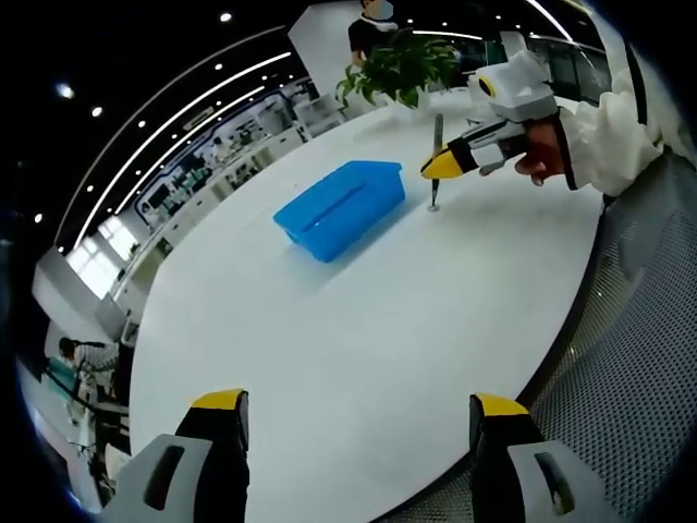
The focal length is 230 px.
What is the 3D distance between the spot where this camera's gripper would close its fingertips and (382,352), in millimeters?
71

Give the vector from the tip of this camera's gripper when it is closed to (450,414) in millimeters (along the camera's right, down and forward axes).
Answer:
(58, 33, 19)

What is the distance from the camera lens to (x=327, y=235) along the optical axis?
260 mm

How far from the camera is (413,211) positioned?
0.29 meters

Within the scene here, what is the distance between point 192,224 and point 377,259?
8.715ft

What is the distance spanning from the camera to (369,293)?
229mm

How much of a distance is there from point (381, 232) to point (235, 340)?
234mm

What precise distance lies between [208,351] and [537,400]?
37.9 centimetres

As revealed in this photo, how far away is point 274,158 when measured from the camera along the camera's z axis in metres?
2.22

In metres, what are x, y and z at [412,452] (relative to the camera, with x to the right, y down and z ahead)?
(0.034, 0.118, 0.126)

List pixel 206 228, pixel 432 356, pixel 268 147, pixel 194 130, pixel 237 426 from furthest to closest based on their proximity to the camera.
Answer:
pixel 194 130 → pixel 268 147 → pixel 206 228 → pixel 432 356 → pixel 237 426

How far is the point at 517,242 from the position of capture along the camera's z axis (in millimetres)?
199

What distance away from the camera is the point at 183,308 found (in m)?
0.38

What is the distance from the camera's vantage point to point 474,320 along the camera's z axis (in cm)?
17.1

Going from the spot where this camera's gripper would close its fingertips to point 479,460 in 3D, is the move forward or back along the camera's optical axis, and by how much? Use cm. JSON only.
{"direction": "back", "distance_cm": 5.9}

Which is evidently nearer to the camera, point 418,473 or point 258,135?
point 418,473

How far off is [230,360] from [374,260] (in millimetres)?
215

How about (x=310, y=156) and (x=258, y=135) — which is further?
(x=258, y=135)

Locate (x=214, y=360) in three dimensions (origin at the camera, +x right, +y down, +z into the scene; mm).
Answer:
(-201, 103, 252)

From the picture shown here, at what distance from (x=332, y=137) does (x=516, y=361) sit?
3.116ft

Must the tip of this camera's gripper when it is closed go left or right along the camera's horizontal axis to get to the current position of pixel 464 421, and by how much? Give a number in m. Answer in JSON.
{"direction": "right", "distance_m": 0.067}

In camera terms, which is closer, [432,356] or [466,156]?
[432,356]

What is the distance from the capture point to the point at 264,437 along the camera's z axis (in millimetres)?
166

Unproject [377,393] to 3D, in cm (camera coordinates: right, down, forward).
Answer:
(1.1, 8.5, 16.4)

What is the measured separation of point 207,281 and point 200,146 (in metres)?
5.32

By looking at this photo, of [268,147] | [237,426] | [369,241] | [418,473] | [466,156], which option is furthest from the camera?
[268,147]

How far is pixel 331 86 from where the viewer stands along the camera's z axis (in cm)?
246.9
